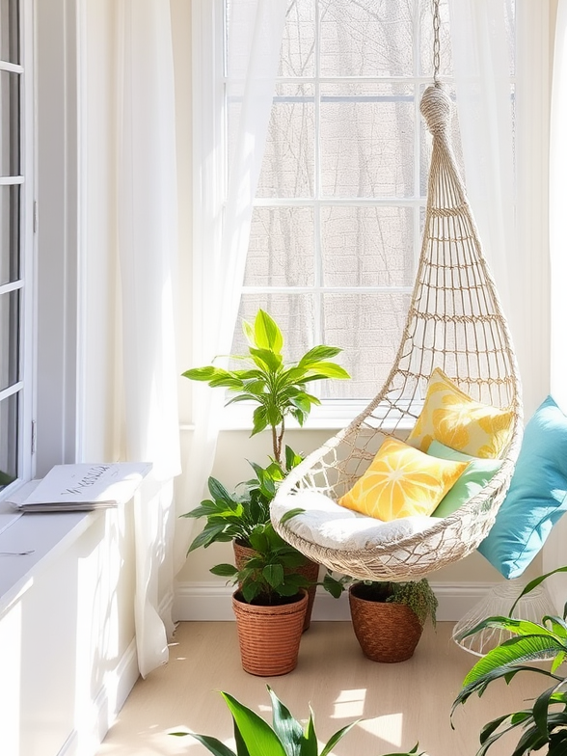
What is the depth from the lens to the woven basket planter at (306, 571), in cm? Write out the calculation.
Opposite edges: (235, 563), (317, 587)
Actual size across the view: about 26.2 cm
Size in the image = sqrt((317 - 235)^2 + (587 - 563)^2) = 85 px
Focal length: about 1110 px
Depth = focal length * actual size / size in the image = 1110 * 26.2 / 85 = 342.1 cm
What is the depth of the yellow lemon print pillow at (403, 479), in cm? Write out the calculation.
Opposite edges: (338, 502), (467, 462)
Actual size across the view: about 38.5 cm
Size in the image = sqrt((467 - 338)^2 + (502 - 462)^2) = 135 px
Depth = focal length * actual size / size in the image = 1110 * 38.5 / 135 = 316.6 cm
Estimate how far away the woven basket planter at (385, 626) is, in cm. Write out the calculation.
Opposite edges: (349, 589), (408, 659)
Actual size across the view: about 27.5 cm
Size in the image = sqrt((408 - 349)^2 + (659 - 589)^2) = 92 px
Depth = focal length * actual size / size in the image = 1110 * 27.5 / 92 = 331.8 cm
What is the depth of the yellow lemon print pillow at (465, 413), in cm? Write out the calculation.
Opposite edges: (422, 407), (510, 437)
Actual size across the view: about 28.0 cm
Size in the image = sqrt((510 - 422)^2 + (437 - 407)^2) = 93 px
Depth = focal length * actual size / size in the image = 1110 * 28.0 / 93 = 334.2 cm
